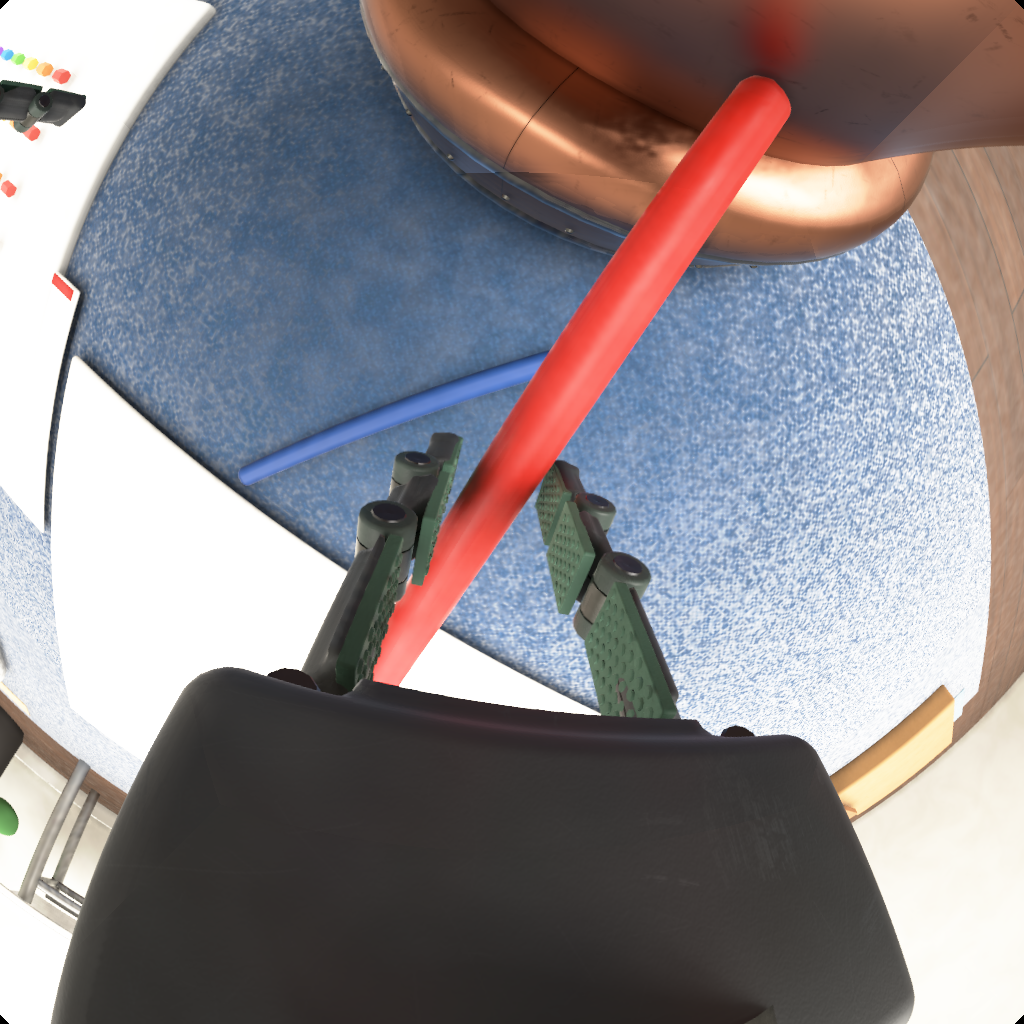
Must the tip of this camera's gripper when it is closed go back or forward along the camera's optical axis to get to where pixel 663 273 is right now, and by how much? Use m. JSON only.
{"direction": "back", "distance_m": 0.042}

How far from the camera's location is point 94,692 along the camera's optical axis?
2.219ft

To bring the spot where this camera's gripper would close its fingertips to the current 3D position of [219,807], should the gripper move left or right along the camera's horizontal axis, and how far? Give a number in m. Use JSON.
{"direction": "left", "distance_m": 0.021}

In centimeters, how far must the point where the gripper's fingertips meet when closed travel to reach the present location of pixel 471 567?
3.5

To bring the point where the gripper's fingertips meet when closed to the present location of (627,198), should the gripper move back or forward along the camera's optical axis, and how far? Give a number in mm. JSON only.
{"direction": "forward", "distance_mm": 37}

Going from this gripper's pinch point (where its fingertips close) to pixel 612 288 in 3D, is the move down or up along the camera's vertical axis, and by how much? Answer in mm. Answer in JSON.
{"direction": "up", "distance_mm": 69}

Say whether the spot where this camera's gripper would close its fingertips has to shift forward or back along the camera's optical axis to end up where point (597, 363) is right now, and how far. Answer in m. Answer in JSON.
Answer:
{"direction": "back", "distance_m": 0.027}

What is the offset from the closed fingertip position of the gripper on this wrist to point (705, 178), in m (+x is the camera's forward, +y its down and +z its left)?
(-0.060, -0.110, -0.073)

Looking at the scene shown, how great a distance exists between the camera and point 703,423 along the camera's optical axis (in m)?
0.455

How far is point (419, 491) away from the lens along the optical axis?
0.420ft

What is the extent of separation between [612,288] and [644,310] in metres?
0.014

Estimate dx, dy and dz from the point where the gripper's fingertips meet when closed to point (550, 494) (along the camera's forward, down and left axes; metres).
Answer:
(0.004, 0.000, -0.020)

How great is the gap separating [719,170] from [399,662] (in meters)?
0.257

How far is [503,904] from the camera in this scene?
26 millimetres

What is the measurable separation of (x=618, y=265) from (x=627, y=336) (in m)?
0.026

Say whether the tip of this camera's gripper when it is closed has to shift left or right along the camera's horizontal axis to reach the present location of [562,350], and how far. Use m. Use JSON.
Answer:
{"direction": "right", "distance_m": 0.022}

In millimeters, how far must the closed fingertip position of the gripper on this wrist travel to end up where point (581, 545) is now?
54

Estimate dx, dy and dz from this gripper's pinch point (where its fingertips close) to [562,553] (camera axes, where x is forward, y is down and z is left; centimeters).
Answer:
(-3.0, 2.1, -2.1)

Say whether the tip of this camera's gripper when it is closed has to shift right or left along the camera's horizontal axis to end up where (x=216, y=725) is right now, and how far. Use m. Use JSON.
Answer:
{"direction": "left", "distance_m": 0.025}

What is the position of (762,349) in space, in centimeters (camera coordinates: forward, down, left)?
(41.2, -18.5, -28.6)
